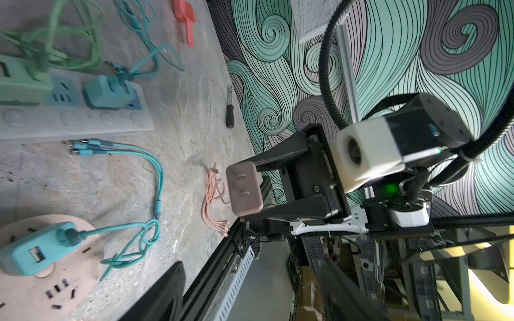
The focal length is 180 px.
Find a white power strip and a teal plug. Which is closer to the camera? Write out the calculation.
White power strip: at (63, 121), depth ≈ 21.3 cm
Teal plug: at (47, 251), depth ≈ 15.3 cm
Depths: 15.3 < 21.3
Answer: teal plug
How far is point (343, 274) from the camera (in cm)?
7.9
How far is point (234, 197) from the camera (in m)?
0.148
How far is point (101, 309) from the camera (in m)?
0.232
